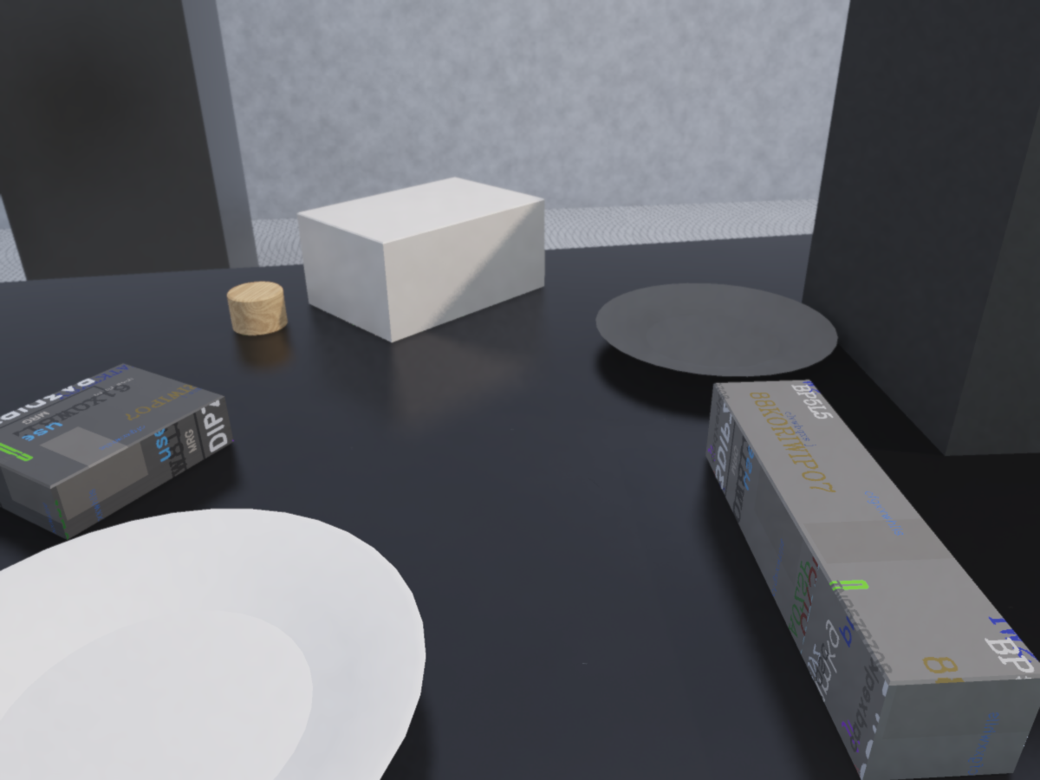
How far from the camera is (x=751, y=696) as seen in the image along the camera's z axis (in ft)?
0.892

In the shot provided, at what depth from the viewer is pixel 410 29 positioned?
3.118 m

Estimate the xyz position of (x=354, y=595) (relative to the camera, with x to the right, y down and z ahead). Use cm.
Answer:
(-5.9, 7.4, 29.4)

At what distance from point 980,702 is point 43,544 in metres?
0.350

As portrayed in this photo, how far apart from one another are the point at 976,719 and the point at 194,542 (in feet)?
0.893

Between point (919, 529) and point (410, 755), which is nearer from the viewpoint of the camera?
point (410, 755)

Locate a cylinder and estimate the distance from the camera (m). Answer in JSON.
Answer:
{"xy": [257, 308], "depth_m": 0.530}

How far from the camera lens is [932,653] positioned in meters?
0.234

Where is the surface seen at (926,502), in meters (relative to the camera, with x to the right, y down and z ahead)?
(0.182, 0.050, 0.368)

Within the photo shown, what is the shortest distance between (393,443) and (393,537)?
0.078 meters

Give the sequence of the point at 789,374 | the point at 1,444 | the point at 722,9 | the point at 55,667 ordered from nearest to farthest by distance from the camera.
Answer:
the point at 55,667 < the point at 1,444 < the point at 789,374 < the point at 722,9

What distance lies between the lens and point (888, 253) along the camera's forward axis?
1.480 ft

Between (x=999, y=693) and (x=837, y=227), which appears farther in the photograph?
(x=837, y=227)

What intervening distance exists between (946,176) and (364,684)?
346mm

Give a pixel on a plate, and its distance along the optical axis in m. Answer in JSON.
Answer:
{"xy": [716, 329], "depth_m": 0.531}

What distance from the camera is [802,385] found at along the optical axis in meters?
0.381

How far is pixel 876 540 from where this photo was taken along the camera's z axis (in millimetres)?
279

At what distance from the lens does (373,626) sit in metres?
0.280

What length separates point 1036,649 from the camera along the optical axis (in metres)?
0.289
